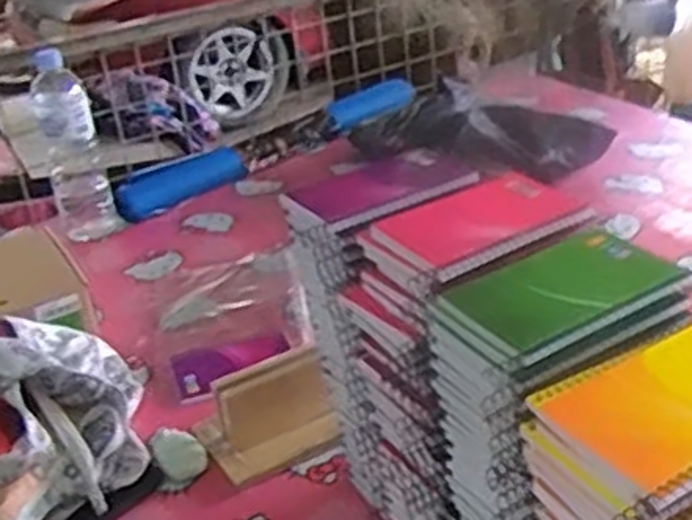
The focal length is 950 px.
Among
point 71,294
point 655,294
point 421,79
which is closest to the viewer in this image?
point 655,294

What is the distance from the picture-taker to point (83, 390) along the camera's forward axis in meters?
0.847

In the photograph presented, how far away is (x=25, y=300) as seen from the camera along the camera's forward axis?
1.061 meters

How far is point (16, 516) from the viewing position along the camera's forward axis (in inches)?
30.45

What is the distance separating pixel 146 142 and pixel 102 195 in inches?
14.61

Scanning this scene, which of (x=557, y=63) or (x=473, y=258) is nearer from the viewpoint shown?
(x=473, y=258)

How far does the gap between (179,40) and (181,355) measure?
67.6cm

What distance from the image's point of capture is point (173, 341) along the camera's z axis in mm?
1096

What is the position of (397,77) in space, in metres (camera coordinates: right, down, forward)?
(0.096, -0.337, 1.759)

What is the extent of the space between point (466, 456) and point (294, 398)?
1.025ft

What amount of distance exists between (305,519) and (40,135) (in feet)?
2.429

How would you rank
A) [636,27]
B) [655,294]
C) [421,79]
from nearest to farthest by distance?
[655,294] < [421,79] < [636,27]

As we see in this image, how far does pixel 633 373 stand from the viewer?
0.489m

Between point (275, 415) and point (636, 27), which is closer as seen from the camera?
point (275, 415)

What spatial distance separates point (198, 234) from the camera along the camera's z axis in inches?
53.01

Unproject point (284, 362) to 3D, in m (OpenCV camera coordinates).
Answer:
(-0.058, 0.097, 0.899)

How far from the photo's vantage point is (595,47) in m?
1.775

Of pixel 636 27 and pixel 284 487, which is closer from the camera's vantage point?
pixel 284 487

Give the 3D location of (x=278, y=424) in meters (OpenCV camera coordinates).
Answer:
(-0.065, 0.158, 0.906)

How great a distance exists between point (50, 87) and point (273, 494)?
726 millimetres

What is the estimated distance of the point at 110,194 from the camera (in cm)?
137.2

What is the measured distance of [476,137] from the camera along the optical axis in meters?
1.361

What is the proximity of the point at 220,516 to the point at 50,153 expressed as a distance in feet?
2.282
